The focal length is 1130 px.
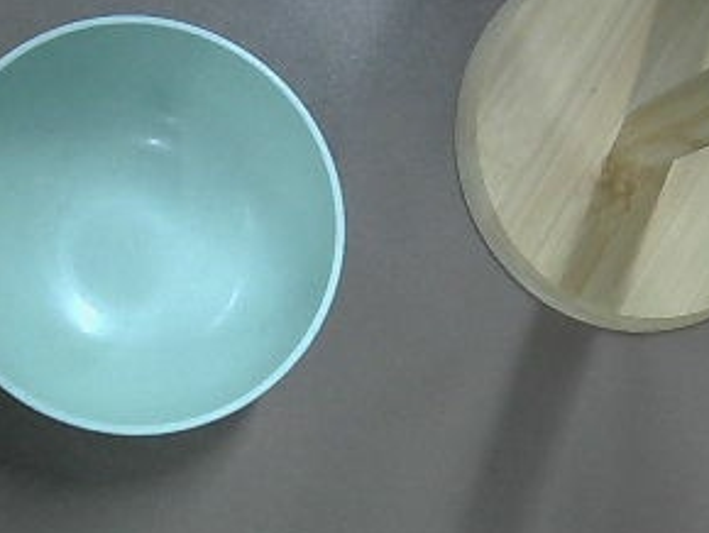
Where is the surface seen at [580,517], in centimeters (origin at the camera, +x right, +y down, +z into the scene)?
(8.8, 9.7, 44.0)

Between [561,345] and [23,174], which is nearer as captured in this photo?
[23,174]

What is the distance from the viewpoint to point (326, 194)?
1.236 feet

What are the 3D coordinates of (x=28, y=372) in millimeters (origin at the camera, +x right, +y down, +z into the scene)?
(-107, 35, 362)

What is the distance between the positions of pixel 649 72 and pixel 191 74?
0.183 metres

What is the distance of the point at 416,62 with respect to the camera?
447 mm

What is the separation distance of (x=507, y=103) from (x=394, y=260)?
0.073 meters

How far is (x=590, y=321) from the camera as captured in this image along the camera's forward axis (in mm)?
448

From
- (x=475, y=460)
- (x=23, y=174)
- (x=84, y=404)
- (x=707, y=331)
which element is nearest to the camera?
(x=84, y=404)

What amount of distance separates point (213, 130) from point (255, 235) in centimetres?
3.9

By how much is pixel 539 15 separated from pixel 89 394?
0.224 metres

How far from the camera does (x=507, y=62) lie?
44.4 centimetres

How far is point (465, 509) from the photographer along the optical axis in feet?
1.410

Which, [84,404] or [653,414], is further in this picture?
[653,414]

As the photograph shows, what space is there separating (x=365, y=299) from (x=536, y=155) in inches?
3.36

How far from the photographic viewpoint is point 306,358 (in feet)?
1.388

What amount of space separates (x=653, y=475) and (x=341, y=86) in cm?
19.5

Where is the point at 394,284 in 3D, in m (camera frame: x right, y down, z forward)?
(0.015, 0.007, 0.434)

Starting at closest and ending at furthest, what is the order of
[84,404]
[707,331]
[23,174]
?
1. [84,404]
2. [23,174]
3. [707,331]

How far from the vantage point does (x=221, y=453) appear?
1.350 feet

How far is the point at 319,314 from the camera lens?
36.8 cm

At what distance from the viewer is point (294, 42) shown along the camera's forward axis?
1.432ft

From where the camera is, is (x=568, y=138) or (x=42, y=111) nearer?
(x=42, y=111)
